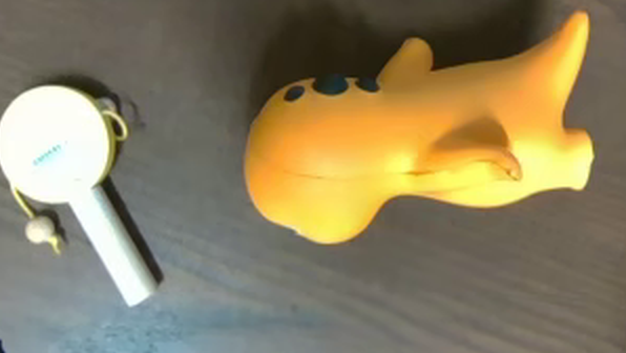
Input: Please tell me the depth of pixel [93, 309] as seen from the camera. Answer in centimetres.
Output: 30.6
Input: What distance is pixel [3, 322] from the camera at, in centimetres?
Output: 30.3
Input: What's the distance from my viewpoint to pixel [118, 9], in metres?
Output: 0.310
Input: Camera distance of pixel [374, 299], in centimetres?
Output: 31.9
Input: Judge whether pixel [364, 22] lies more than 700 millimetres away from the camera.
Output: nope
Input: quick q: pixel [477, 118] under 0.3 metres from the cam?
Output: yep
